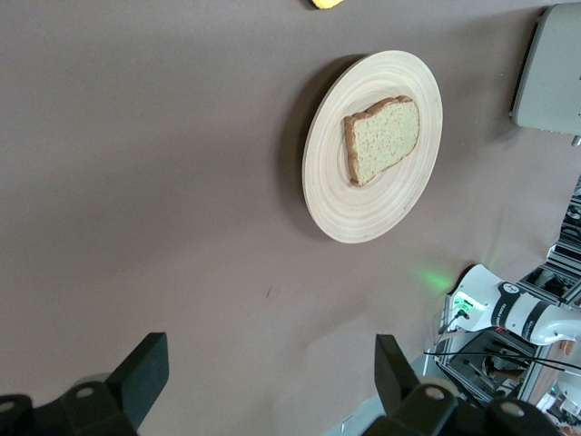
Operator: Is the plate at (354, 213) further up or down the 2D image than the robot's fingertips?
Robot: up
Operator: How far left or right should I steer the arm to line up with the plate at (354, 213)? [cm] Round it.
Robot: 11 to the right
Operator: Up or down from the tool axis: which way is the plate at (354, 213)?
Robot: up
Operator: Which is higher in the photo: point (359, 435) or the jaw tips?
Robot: the jaw tips
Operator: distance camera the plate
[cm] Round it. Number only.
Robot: 59
